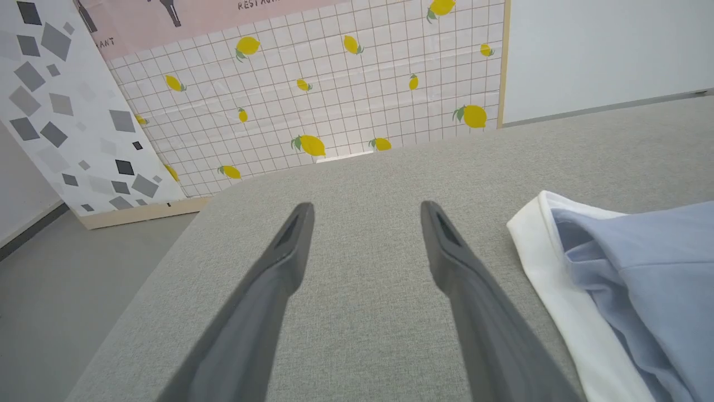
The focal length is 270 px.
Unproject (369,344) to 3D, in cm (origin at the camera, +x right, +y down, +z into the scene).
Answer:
(1.0, 11.7, 20.6)

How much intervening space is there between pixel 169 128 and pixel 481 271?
1143mm

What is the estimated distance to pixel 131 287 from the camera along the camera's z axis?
0.860 m

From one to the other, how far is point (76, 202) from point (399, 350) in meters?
1.530

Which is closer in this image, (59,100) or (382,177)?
(382,177)

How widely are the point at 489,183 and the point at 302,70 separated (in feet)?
2.408

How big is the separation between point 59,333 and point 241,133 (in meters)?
0.828

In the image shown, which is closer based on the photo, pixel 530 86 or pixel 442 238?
pixel 442 238

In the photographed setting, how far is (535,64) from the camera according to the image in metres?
1.023

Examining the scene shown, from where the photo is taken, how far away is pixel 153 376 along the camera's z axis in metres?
0.223

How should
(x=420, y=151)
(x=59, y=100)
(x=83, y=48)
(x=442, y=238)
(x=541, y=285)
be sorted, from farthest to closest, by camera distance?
1. (x=59, y=100)
2. (x=83, y=48)
3. (x=420, y=151)
4. (x=541, y=285)
5. (x=442, y=238)

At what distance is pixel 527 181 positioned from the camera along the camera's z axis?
31.6cm

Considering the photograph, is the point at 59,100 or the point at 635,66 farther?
the point at 635,66

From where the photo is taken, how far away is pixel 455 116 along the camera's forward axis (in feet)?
3.139

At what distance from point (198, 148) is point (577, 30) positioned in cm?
145.8

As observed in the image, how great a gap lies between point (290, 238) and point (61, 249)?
169.8cm

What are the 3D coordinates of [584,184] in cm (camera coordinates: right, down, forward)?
(25.1, -0.7, 29.2)

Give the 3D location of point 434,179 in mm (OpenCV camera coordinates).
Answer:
(104, -16, 359)

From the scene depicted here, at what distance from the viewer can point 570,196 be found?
0.281 m

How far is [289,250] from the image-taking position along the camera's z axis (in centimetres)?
8.1

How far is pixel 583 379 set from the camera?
0.530ft

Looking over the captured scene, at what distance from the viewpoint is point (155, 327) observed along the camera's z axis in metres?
0.267

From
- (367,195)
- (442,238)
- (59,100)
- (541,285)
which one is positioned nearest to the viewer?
(442,238)
